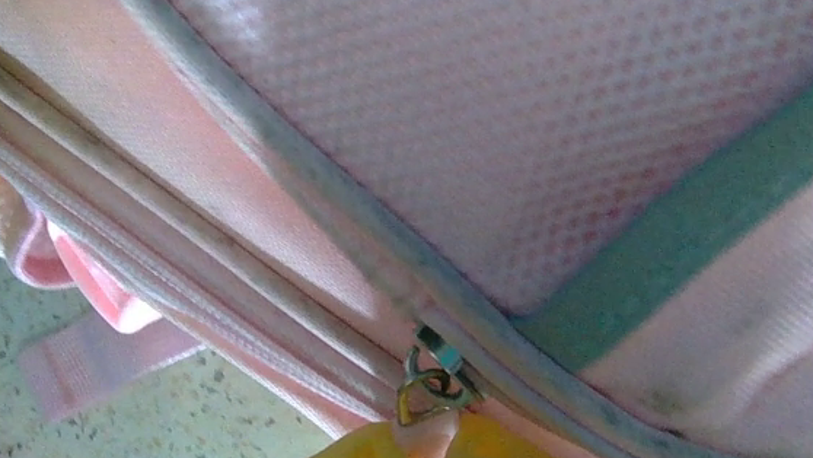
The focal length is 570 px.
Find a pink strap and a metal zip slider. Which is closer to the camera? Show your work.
Pink strap: at (83, 363), depth ≈ 18.1 cm
Metal zip slider: at (449, 390), depth ≈ 8.7 cm
Compare the depths: 8.7 < 18.1
Answer: metal zip slider
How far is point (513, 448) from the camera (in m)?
0.081
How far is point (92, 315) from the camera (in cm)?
18.0
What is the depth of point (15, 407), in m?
0.186
